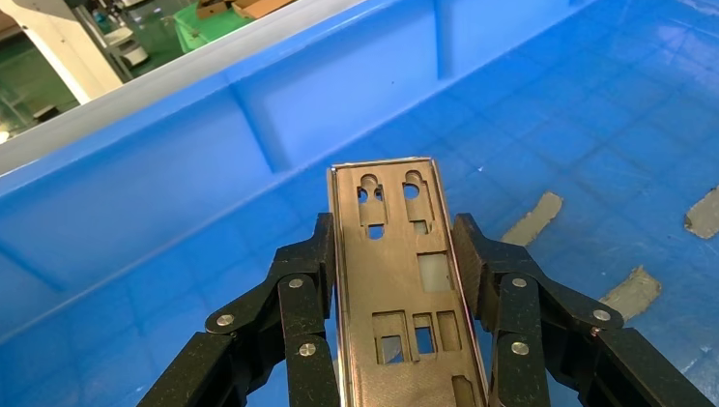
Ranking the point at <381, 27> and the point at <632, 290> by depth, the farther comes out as the point at <381, 27>.
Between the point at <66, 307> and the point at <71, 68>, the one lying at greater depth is the point at <71, 68>.
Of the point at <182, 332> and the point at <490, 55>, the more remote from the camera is the point at <490, 55>.
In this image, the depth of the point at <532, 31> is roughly 11.1 in.
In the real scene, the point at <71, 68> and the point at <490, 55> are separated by 62.6 in, point to point.
